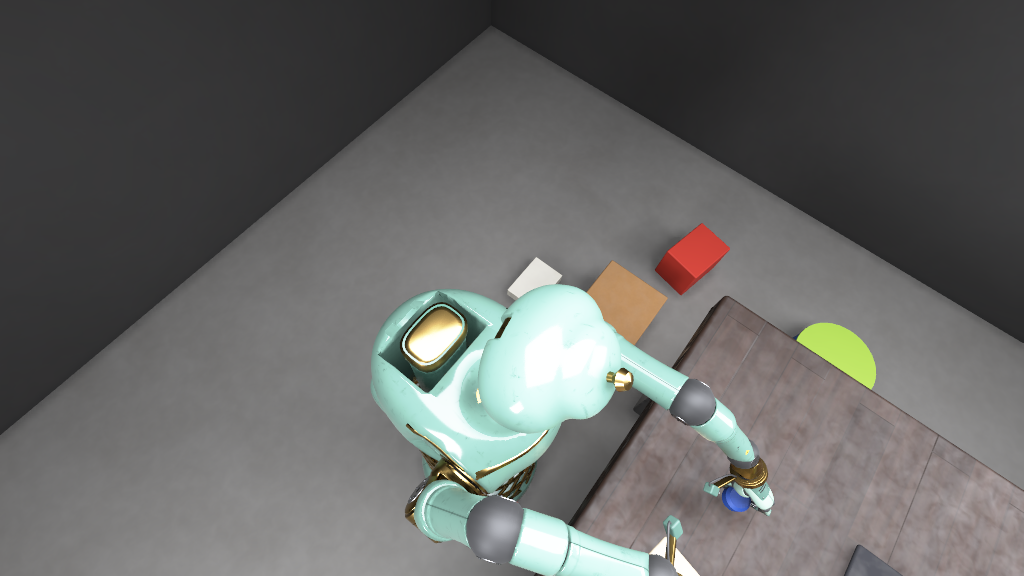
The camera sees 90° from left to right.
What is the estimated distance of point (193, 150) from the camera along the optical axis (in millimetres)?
1797

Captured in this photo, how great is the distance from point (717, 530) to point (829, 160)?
1.738m

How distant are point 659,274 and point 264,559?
1839 mm

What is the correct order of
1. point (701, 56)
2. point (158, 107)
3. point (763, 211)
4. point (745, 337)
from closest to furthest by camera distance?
1. point (745, 337)
2. point (158, 107)
3. point (701, 56)
4. point (763, 211)

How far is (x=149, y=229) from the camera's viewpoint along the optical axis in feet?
6.045

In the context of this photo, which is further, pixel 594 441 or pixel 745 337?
pixel 594 441

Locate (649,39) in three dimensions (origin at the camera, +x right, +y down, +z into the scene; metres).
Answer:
(0.609, -1.101, 2.278)

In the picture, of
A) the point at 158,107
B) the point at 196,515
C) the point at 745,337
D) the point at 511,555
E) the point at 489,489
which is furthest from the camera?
the point at 196,515

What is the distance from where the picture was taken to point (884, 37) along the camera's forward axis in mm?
1713

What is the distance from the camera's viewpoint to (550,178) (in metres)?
2.433

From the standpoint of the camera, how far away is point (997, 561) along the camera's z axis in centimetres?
110.1

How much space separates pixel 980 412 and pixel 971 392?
0.081 m

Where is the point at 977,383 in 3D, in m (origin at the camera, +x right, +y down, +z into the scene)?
(1.916, 0.393, 2.117)

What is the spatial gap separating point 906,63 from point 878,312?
3.379ft

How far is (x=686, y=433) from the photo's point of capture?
118.0cm

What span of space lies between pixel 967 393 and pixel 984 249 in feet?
1.925

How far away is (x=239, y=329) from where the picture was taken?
6.736 feet

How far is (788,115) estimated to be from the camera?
2125mm

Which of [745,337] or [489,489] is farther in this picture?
[745,337]

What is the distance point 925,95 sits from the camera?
1.760 meters

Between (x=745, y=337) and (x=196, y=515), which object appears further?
(x=196, y=515)

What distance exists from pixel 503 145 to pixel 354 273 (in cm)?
94.5

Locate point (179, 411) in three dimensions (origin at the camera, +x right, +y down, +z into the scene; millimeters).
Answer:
(-1236, 459, 1912)
